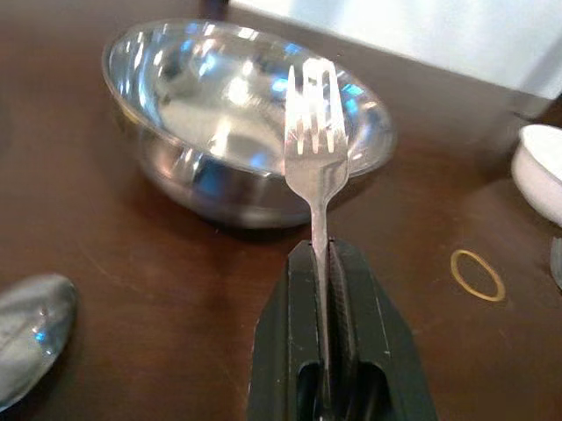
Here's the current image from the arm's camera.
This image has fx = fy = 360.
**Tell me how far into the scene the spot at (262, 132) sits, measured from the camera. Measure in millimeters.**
~243 mm

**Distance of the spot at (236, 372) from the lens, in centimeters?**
~15.0 cm

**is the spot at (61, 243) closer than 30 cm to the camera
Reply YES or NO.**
YES

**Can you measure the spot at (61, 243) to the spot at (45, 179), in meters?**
~0.049 m

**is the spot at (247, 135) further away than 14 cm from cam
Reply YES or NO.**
YES

